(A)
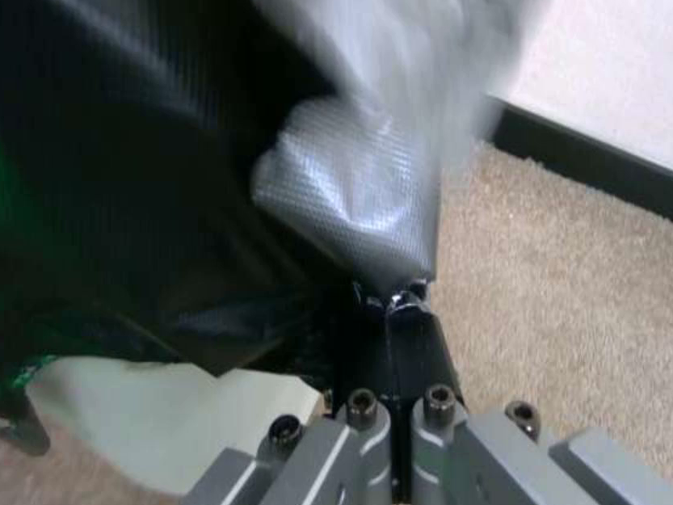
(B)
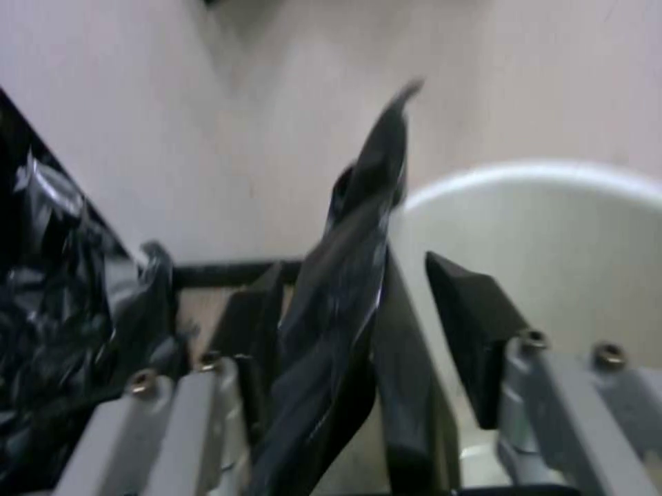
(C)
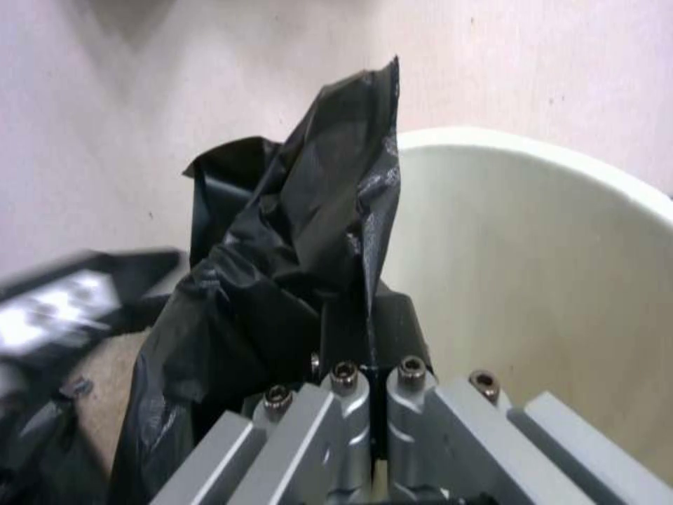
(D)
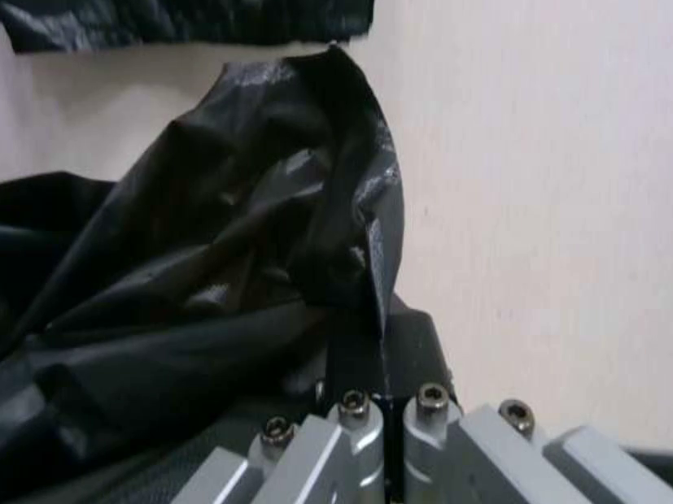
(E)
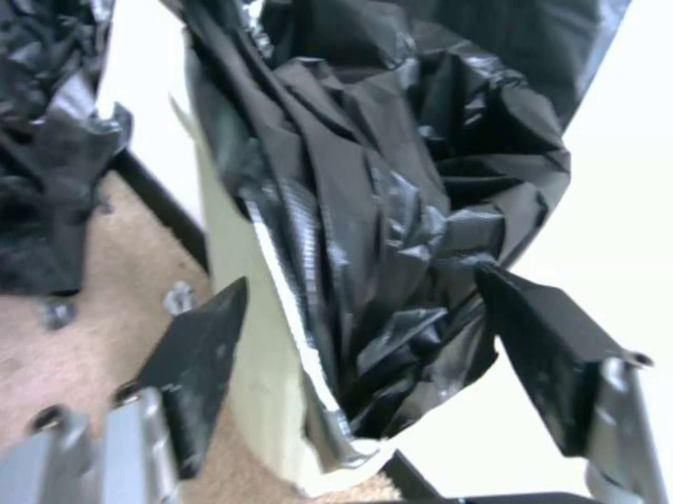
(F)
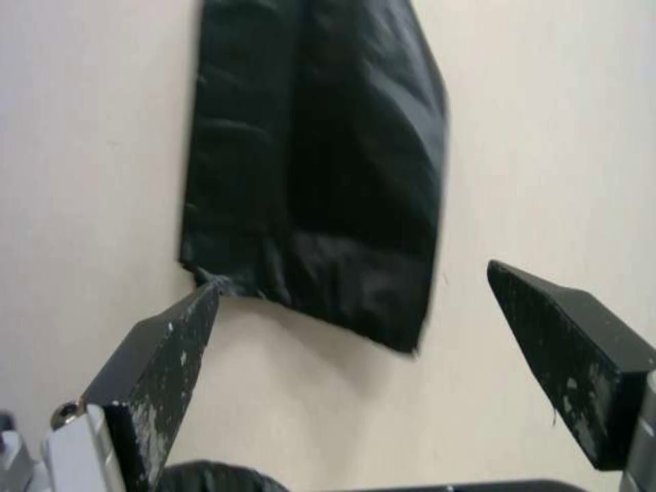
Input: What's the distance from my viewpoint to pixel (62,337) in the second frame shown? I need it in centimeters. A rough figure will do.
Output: The z-distance from the camera to pixel (62,337) in the second frame shown is 57 cm.
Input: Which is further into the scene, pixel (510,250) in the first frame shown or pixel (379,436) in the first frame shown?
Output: In terms of distance to the camera, between pixel (510,250) in the first frame shown and pixel (379,436) in the first frame shown the larger belongs to pixel (510,250) in the first frame shown.
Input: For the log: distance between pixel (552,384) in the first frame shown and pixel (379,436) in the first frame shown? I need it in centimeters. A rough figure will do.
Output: The actual distance between pixel (552,384) in the first frame shown and pixel (379,436) in the first frame shown is close to 37 cm.
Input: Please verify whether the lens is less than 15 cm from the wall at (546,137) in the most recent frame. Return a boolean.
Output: False
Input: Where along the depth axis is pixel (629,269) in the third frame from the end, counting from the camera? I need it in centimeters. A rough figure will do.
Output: The distance from the camera to pixel (629,269) in the third frame from the end comes out to 37 cm.
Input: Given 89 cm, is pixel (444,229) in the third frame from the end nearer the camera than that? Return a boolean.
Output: True
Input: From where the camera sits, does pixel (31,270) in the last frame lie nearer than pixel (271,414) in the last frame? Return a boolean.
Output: False
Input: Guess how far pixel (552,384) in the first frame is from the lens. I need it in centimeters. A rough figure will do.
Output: Pixel (552,384) in the first frame appears at a camera distance of 38 cm.
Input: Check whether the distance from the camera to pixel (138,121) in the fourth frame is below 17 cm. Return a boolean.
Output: False
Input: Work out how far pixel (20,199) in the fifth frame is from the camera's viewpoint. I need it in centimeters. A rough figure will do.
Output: The camera sees pixel (20,199) in the fifth frame at a depth of 46 cm.
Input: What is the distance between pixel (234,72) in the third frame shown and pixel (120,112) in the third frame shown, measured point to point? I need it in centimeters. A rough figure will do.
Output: A string stretched from pixel (234,72) in the third frame shown to pixel (120,112) in the third frame shown would measure 14 cm.
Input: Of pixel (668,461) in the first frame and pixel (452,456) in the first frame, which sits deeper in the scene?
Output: Depth comparison of pixel (668,461) in the first frame and pixel (452,456) in the first frame: the farther is pixel (668,461) in the first frame.
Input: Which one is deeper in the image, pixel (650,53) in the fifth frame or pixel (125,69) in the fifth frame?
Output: Of the pair pixel (125,69) in the fifth frame and pixel (650,53) in the fifth frame, the one farther out is pixel (125,69) in the fifth frame.
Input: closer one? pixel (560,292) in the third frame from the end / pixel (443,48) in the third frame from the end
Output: Of pixel (560,292) in the third frame from the end and pixel (443,48) in the third frame from the end, the one in front from the camera's view is pixel (443,48) in the third frame from the end.
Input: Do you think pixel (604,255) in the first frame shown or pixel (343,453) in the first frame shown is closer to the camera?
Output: From the camera's viewpoint, the closer of pixel (604,255) in the first frame shown and pixel (343,453) in the first frame shown is pixel (343,453) in the first frame shown.
